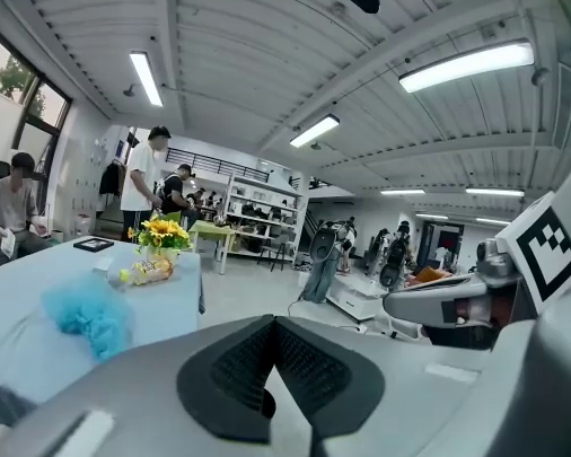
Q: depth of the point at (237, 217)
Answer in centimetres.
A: Approximately 383.4 cm
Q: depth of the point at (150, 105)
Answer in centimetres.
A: Approximately 242.9 cm
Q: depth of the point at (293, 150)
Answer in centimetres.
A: Approximately 413.5 cm
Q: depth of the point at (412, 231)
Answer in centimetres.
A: Approximately 537.6 cm
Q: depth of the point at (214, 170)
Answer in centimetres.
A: Approximately 520.7 cm
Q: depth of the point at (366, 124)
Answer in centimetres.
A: Approximately 241.3 cm
